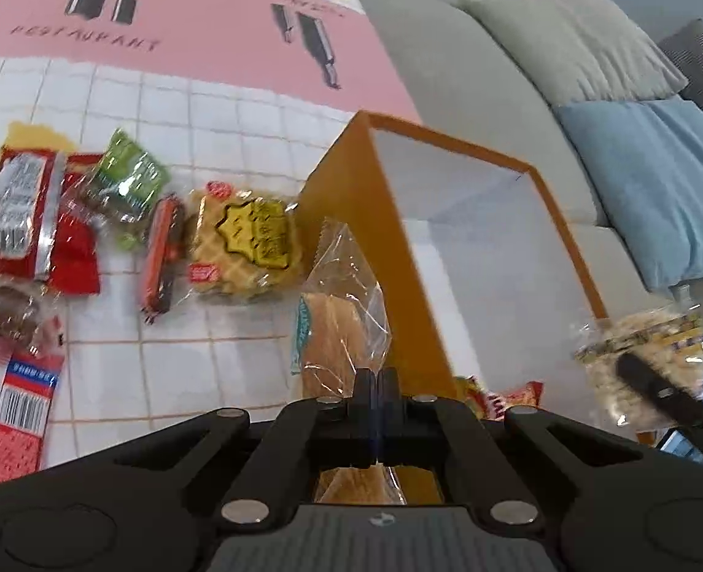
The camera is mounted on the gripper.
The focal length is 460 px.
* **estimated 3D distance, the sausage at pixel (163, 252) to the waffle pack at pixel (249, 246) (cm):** 5.9
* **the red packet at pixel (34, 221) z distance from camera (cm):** 23.1
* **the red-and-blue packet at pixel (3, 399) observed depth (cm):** 19.5
